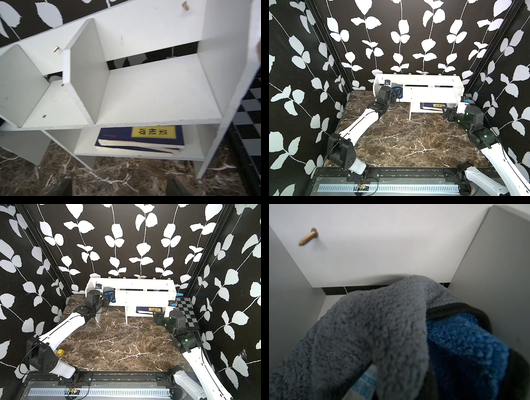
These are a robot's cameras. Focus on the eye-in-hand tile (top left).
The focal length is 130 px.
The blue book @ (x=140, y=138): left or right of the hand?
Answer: right
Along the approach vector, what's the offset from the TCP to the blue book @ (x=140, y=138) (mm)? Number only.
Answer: 169
